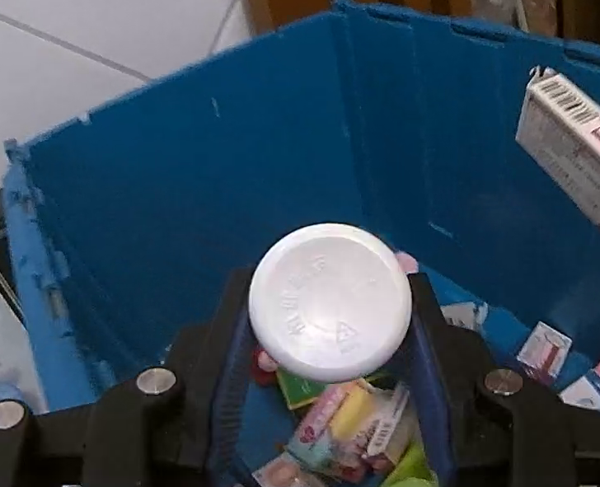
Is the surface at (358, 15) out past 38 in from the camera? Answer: No
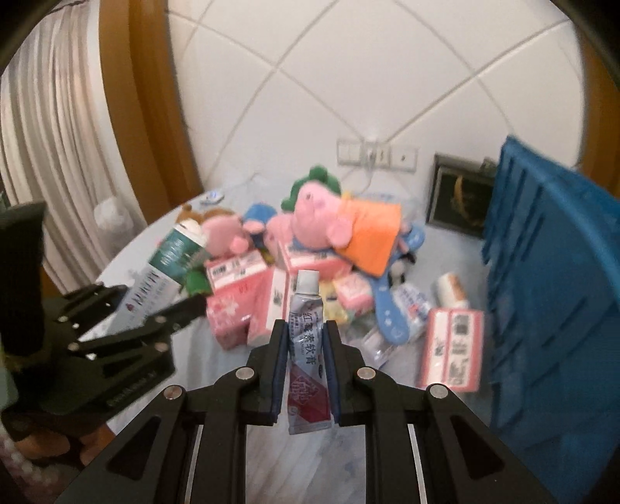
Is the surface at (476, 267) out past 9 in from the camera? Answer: Yes
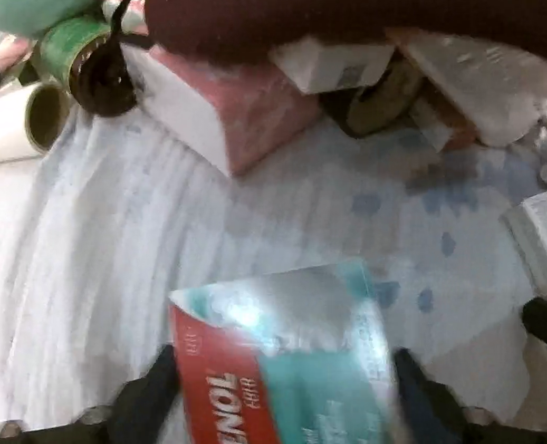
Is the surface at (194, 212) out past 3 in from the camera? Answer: Yes
